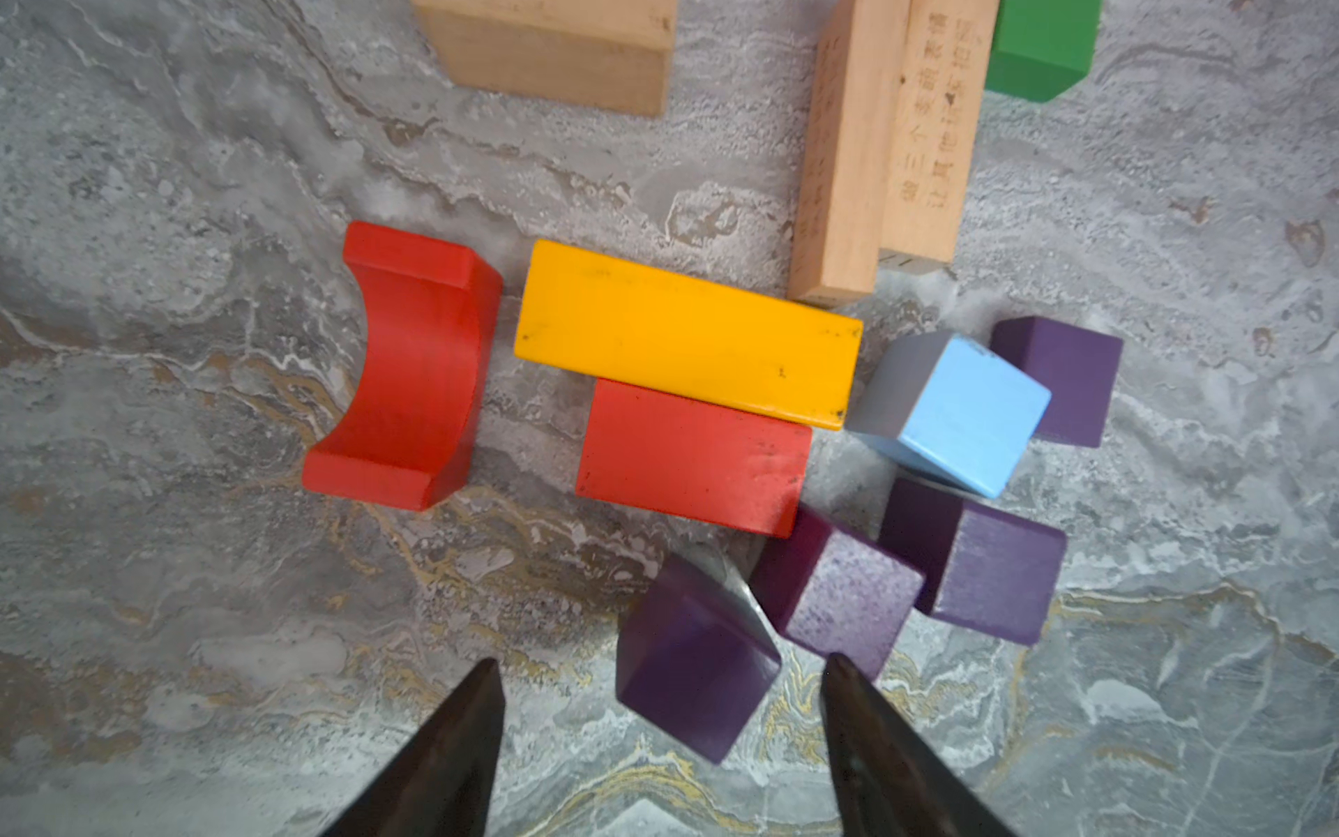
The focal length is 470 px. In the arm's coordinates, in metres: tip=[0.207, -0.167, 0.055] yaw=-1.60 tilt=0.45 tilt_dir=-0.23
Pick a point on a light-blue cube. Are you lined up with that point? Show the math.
Light-blue cube: at (950, 413)
Where the gripper would land: (658, 635)
Error right in the image: about 0.073 m
Error up in the image: about 0.049 m
Image right, in the arm's axes = (cos(yaw), sin(yaw)) = (cos(-1.60), sin(-1.60)) = (-0.029, -1.000)
Image up, in the arm's axes = (-sin(yaw), cos(yaw)) = (1.000, -0.029)
Move = error right * image right + error up * image up = 0.073 * (-0.029, -1.000) + 0.049 * (1.000, -0.029) = (0.047, -0.074) m
New position = tip + move = (0.207, -0.167) + (0.047, -0.074) = (0.254, -0.241) m
Distance to move = sqrt(0.047^2 + (-0.074)^2) = 0.088 m
Lined up (within 0.02 m)? 0.088 >= 0.02, so no
